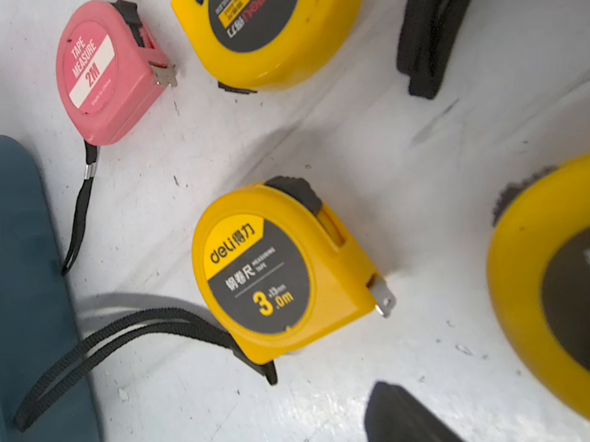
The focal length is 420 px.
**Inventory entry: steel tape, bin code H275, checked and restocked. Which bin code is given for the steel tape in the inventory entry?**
The bin code given is H275.

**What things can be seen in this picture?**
Tape measures, black straps, a dark blue-green object

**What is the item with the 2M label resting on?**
It is resting on a pale, scuffed surface.

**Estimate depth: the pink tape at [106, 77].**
0.175 meters.

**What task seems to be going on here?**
The camera seems to be looking over items laid on a surface, perhaps to pick one up.

